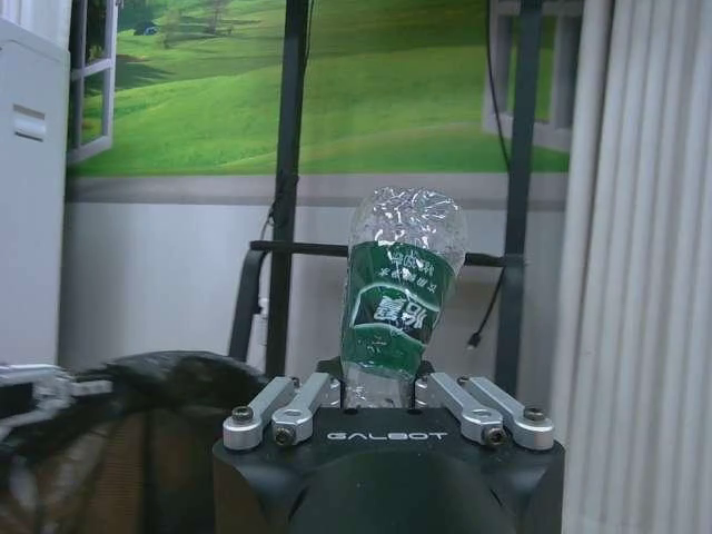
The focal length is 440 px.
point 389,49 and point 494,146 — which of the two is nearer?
point 494,146

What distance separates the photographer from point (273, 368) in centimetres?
104.2

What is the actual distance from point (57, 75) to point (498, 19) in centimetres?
110.6

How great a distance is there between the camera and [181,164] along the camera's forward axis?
1322 mm

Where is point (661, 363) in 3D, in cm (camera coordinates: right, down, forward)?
(54.4, 16.3, 75.6)

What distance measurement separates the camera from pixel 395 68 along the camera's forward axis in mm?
1075

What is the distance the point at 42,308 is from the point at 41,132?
0.451 meters

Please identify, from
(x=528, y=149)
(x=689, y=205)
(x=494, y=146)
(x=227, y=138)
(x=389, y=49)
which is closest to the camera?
(x=689, y=205)

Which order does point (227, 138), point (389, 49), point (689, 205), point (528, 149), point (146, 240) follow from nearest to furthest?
point (689, 205) < point (528, 149) < point (389, 49) < point (227, 138) < point (146, 240)

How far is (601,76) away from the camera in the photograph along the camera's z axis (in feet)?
2.611

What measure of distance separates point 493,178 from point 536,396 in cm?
49.8

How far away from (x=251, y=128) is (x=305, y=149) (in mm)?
185

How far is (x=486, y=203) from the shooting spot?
3.285ft

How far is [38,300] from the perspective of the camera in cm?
112.3

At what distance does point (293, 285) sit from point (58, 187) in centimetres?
67.2

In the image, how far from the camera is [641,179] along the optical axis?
762mm

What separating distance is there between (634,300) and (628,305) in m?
0.013

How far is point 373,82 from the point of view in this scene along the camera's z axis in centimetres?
109.7

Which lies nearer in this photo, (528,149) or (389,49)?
(528,149)

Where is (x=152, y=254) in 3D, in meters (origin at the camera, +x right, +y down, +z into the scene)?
(-0.619, -0.050, 1.367)

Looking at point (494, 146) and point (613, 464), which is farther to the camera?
point (494, 146)

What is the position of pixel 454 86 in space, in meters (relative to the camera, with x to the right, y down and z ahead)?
(0.245, -0.433, 1.023)

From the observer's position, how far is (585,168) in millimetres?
802
